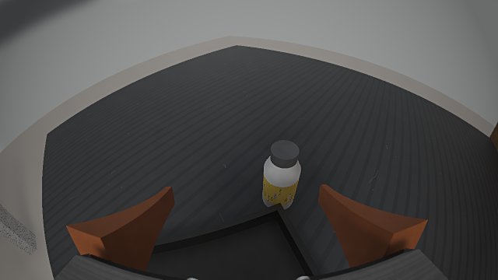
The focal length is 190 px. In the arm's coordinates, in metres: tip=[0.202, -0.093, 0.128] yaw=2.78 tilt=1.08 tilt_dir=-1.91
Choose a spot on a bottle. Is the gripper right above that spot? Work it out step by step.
Bottle: pixel (281, 174)
Going straight down, the gripper lands at: (250, 243)
Gap right in the picture: about 0.035 m
Gap up in the picture: about 0.051 m
Picture right, in the arm's axes = (cos(yaw), sin(yaw)) = (cos(2.78), sin(2.78)) = (-0.935, 0.354)
Picture up, in the arm's axes = (-sin(yaw), cos(yaw)) = (-0.354, -0.935)
Move = gap right * picture right + gap up * picture up = 0.035 * (-0.935, 0.354) + 0.051 * (-0.354, -0.935) = (-0.051, -0.035) m
Target = tip + move = (0.202, -0.093) + (-0.051, -0.035) = (0.151, -0.128) m
Distance to move = sqrt((-0.051)^2 + (-0.035)^2) = 0.062 m
Lined up (within 0.02 m)? 0.062 >= 0.02, so no
